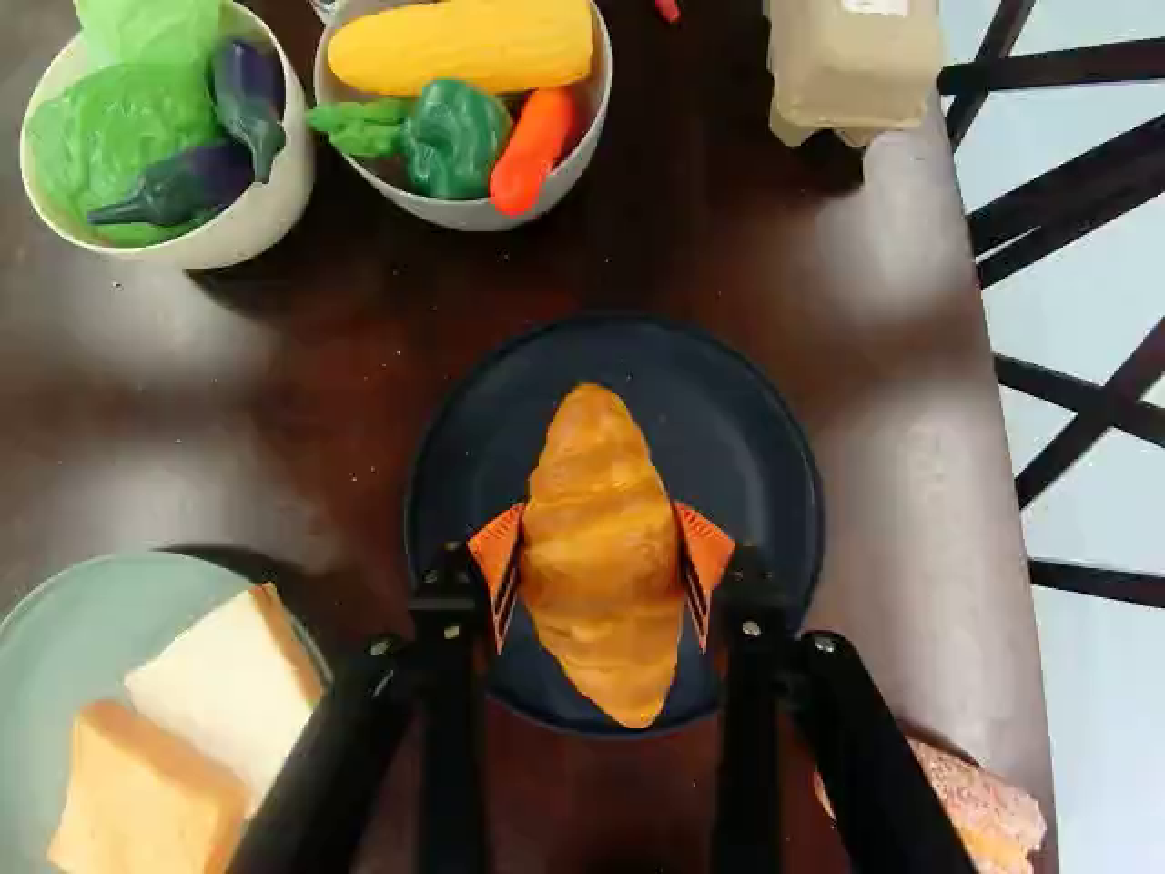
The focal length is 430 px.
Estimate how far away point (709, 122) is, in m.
0.305
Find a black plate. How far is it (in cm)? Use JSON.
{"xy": [729, 437], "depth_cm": 28.3}
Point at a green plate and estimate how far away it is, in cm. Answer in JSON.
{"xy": [110, 610], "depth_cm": 26.3}
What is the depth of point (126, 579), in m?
0.261
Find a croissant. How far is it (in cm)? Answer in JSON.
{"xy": [601, 548], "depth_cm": 15.3}
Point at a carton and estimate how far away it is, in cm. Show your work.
Location: (854, 75)
Edge pixels: (770, 74), (938, 74)
Size in the image = 938 - 770 = 168 px
True size ≈ 9.5 cm
Distance = focal length × true size / size in the image = 430 × 9.5 / 168 = 24.3 cm
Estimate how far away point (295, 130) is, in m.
0.239
